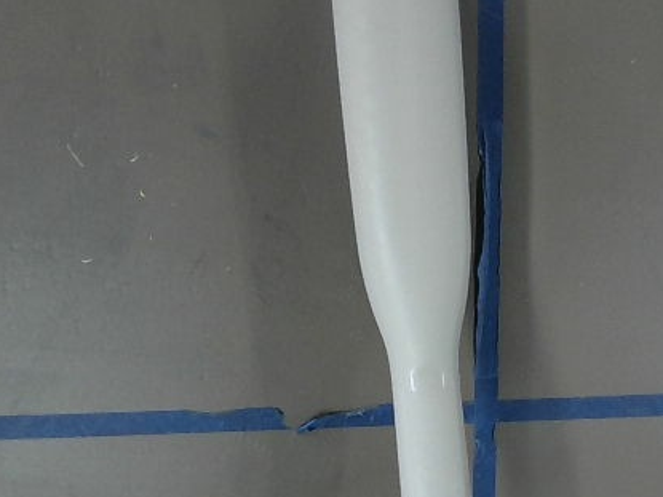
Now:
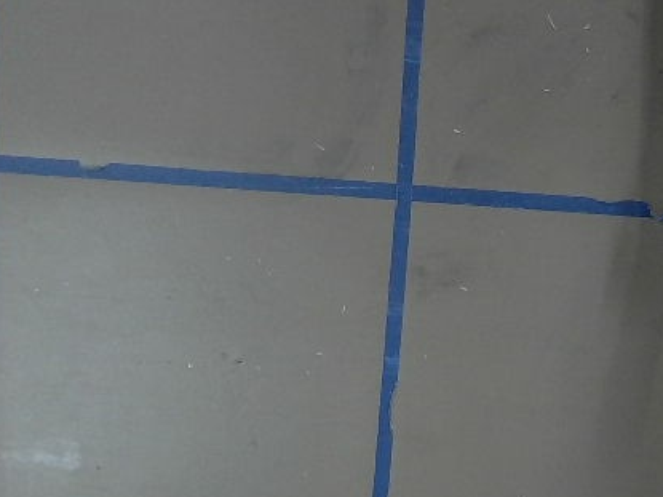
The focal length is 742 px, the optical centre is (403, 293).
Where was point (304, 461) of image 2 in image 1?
out of view
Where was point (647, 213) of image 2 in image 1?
[278, 423]
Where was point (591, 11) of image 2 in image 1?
[138, 134]
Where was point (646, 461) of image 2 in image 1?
out of view
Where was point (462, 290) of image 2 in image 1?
out of view
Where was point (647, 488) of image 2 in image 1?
out of view
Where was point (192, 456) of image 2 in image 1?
out of view
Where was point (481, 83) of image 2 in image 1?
out of view
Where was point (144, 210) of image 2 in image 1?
out of view
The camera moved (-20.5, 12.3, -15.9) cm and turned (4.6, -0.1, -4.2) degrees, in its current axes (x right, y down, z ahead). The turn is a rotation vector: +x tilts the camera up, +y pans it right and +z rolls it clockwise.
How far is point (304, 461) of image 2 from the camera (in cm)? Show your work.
In image 1: out of view, so can't triangulate
Estimated depth: about 46.3 cm
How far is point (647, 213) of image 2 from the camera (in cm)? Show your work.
In image 1: (278, 423)
Lens distortion: small
Without the rotation = (278, 423) rotated by (-4.6, 0.1, 4.2) degrees = (266, 476)
Parallax in x = 266 - 647 = -381 px
Pixels from centre = 266 - 403 = -137 px
Depth = (focal length * move right - pixels from centre * move ahead) / parallax = (742 * (-20.5) - (-137) * (-15.9)) / (-381) = (-15211 - 2178.3) / (-381) = -17389.3 / (-381) = 45.6 cm
